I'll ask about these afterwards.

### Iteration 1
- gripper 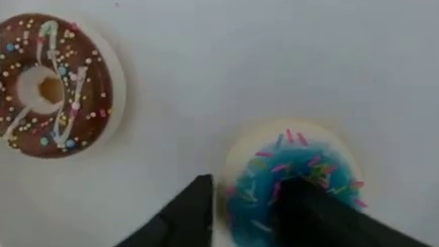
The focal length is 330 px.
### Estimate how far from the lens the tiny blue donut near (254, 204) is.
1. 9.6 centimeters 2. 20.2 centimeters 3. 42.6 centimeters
1

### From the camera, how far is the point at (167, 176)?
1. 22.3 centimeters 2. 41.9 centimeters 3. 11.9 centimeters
3

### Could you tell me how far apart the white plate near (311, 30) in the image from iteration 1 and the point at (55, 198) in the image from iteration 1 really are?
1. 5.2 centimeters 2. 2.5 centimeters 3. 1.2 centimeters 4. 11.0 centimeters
4


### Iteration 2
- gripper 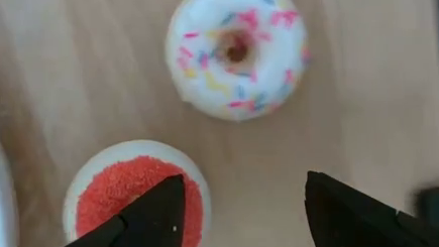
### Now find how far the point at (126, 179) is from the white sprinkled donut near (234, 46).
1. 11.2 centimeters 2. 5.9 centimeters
2

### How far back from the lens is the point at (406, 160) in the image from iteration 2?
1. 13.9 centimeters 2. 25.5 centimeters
1

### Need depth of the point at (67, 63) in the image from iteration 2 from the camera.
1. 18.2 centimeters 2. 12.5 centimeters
2

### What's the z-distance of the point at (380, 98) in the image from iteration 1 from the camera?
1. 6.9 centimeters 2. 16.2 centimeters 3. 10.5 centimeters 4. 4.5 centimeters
3

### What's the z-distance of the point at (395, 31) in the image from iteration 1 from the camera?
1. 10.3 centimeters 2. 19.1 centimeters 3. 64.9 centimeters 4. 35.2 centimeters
1

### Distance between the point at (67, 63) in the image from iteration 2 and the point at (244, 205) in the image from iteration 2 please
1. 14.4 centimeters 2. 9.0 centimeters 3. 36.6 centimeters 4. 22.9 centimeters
2

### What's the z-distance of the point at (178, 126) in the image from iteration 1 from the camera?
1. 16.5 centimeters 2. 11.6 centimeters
2

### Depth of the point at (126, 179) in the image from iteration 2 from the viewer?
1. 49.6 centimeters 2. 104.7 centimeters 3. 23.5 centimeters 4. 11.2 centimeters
4

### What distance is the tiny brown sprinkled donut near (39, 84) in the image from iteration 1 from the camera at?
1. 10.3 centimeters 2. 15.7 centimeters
1

